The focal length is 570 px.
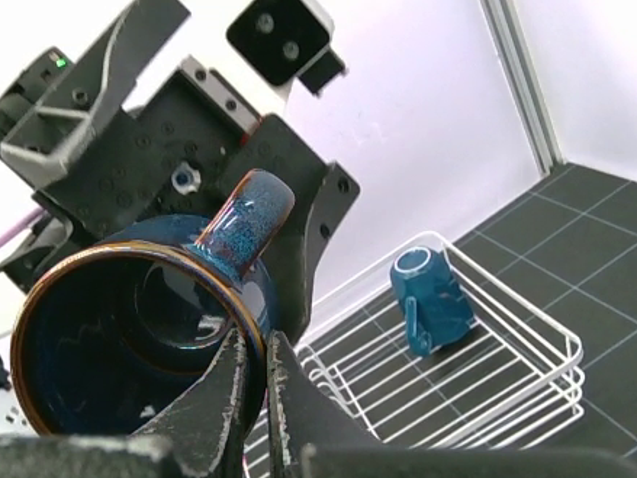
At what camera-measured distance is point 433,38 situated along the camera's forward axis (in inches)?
34.08

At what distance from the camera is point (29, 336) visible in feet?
0.458

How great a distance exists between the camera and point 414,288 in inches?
27.38

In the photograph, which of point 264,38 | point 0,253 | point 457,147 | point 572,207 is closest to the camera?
point 264,38

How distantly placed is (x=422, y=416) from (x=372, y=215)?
1.164 feet

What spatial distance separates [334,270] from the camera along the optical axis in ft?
3.091

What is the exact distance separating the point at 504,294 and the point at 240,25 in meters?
0.603

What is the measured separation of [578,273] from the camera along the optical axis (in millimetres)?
756

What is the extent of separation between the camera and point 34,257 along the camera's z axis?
341 mm

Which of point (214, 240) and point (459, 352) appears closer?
point (214, 240)

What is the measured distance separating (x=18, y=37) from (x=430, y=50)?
56.4 centimetres

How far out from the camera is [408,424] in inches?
26.92

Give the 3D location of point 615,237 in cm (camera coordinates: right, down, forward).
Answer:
(38.7, 0.0, 77.6)

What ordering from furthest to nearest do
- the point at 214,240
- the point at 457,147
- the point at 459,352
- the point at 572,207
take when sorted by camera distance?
the point at 457,147, the point at 572,207, the point at 459,352, the point at 214,240

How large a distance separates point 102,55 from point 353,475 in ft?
0.769

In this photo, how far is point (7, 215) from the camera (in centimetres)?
74.1

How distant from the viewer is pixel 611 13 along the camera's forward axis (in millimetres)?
731

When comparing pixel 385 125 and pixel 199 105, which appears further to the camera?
pixel 385 125

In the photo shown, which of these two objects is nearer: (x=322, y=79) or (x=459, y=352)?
(x=322, y=79)

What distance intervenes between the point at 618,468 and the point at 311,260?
0.198 m

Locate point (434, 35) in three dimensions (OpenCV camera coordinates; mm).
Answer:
(167, -294, 865)

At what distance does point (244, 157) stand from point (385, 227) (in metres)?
0.690

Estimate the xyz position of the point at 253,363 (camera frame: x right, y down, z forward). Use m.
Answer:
(-0.016, 0.030, 0.133)
